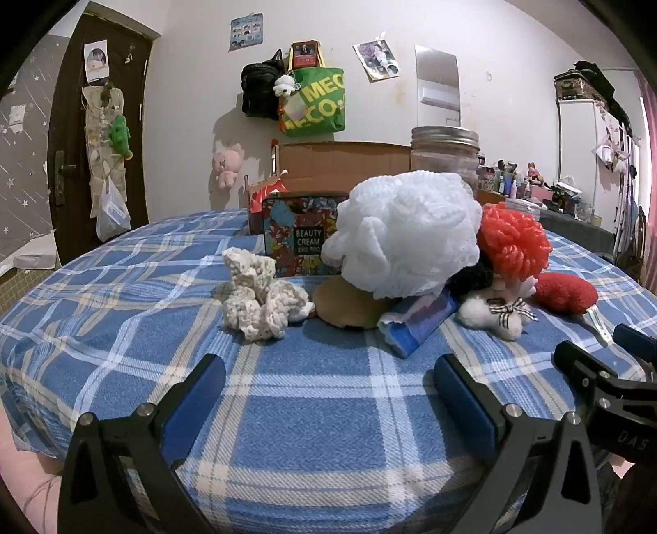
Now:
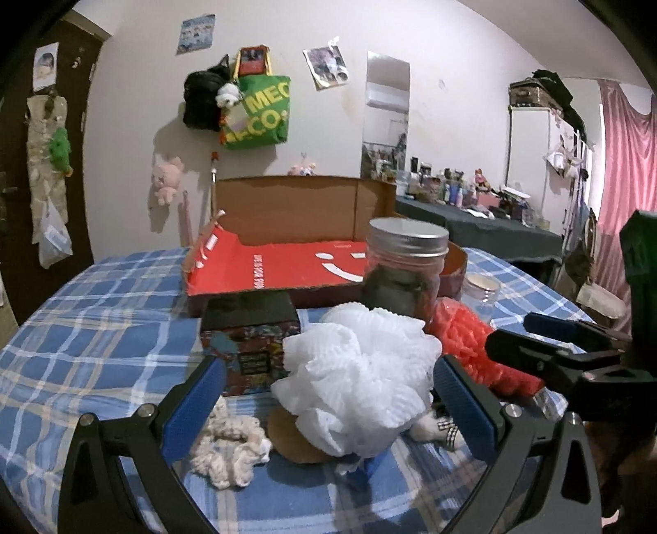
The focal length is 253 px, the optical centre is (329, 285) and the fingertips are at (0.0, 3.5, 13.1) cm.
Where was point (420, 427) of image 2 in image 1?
[471, 309]
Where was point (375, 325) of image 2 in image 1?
[416, 175]
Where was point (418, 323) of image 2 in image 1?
[456, 176]
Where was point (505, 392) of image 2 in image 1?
[554, 304]
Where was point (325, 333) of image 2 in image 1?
[372, 182]
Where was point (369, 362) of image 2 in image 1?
[412, 186]
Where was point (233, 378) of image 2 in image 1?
[286, 258]
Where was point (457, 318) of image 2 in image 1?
[496, 209]
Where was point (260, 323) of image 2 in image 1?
[318, 194]
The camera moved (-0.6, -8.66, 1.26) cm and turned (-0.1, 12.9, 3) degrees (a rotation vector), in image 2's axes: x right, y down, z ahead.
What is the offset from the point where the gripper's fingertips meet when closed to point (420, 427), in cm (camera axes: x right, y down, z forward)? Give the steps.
Match in image 1: (471, 309)
Lens distortion: too large to triangulate
Estimated depth ≈ 14.5 cm
Right of the camera ≈ 6.3 cm
Down from the camera ≈ 9.7 cm
Offset = (right, down, depth) − fingertips = (6.3, 9.7, 14.5) − (0.0, 3.5, 13.1) = (6.3, 6.2, 1.4) cm
Would the fingertips close on that exact spot? no
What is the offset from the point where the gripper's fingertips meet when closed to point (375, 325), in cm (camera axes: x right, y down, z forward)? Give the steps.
Match in image 1: (416, 175)
Lens distortion: too large to triangulate
Estimated depth ≈ 12.7 cm
Right of the camera = (x − centre x) × depth / focal length = (375 − 329) × 12.7 / 253 = 2.3 cm
Down from the camera = (y − centre y) × depth / focal length = (325 − 285) × 12.7 / 253 = 2.0 cm
Offset = (right, down, depth) − fingertips = (2.3, 2.0, 12.7) − (0.0, 3.5, 13.1) = (2.3, -1.5, -0.4) cm
Would the fingertips close on that exact spot? maybe
